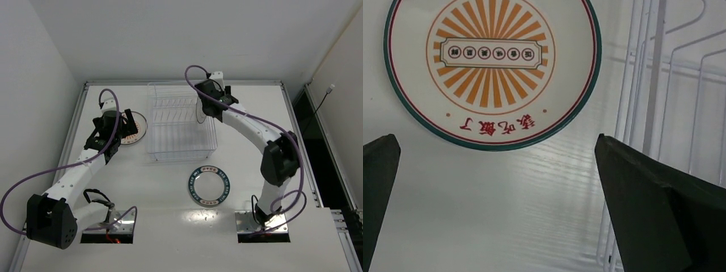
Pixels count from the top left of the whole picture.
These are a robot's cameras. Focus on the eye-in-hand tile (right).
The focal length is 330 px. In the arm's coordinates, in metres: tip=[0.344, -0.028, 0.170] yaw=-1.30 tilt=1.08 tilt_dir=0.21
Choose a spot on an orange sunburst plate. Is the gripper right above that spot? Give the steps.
Orange sunburst plate: at (492, 45)
Where the gripper would land: (481, 157)
Offset right in the picture ≈ 0.009 m
Offset up in the picture ≈ 0.107 m
Picture right, in the arm's axes = (cos(yaw), sin(yaw)) = (cos(-1.30), sin(-1.30)) = (0.267, -0.964)
Picture up, in the arm's axes = (-sin(yaw), cos(yaw)) = (0.964, 0.267)
Move = offset right × picture right + offset up × picture up = 0.009 × (0.267, -0.964) + 0.107 × (0.964, 0.267) = (0.106, 0.020) m
Target = tip + move = (0.344, -0.028) + (0.106, 0.020) = (0.450, -0.008) m
Length of the move = √(0.106² + 0.020²) = 0.108 m
Lined up (within 0.02 m)? 0.108 ≥ 0.02, so no
